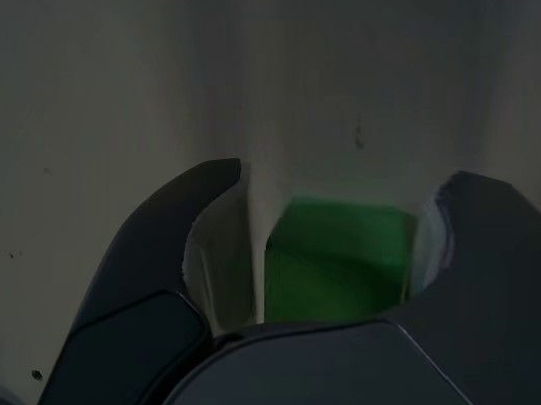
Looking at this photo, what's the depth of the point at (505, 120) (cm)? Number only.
12.5
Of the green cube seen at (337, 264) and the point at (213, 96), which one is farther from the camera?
point at (213, 96)
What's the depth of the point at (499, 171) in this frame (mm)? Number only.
131
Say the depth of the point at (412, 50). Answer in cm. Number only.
12.3
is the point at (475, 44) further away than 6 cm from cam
Yes
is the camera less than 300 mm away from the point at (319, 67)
Yes
